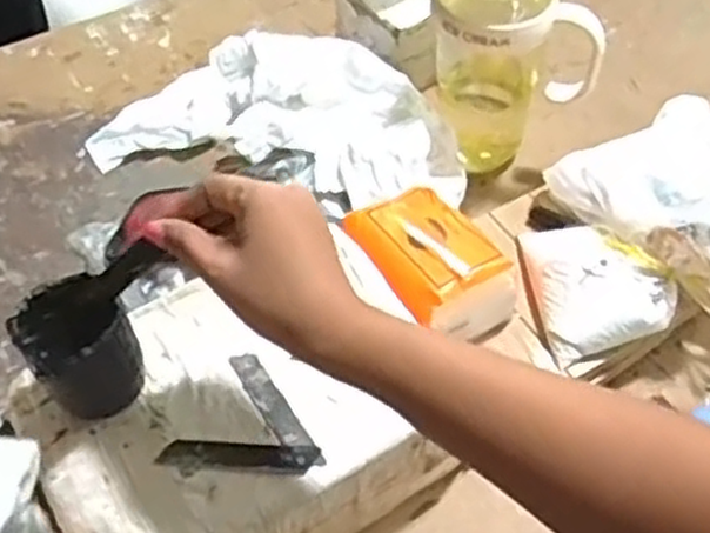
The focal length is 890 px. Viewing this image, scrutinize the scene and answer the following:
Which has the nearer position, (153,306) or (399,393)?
(399,393)

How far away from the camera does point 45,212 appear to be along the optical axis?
2.739 feet

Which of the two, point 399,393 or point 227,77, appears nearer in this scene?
point 399,393

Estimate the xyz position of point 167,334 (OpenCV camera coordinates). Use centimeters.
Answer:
(-13.1, 4.7, 63.4)

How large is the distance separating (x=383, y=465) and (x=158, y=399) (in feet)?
0.507

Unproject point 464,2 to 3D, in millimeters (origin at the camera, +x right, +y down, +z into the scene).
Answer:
(89, -214, 707)

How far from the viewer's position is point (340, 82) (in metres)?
0.862

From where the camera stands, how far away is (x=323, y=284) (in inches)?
18.27

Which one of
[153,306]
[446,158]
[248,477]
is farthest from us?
[446,158]

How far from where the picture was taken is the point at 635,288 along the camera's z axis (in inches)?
26.71

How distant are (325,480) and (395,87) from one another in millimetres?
418

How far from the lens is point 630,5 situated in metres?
1.007

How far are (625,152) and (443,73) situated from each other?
18.0cm

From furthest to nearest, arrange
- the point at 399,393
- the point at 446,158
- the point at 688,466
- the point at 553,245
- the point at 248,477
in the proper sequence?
the point at 446,158 → the point at 553,245 → the point at 248,477 → the point at 399,393 → the point at 688,466

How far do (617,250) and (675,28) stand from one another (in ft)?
1.361

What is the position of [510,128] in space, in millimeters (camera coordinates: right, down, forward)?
(155, -137, 868)

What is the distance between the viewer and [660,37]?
980mm

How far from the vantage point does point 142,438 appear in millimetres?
579

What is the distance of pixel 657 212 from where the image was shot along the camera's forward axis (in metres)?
0.719

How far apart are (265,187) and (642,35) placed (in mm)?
666

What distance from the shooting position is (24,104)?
0.915 m

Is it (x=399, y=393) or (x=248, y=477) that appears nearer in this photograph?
(x=399, y=393)

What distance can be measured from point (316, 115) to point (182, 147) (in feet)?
0.489
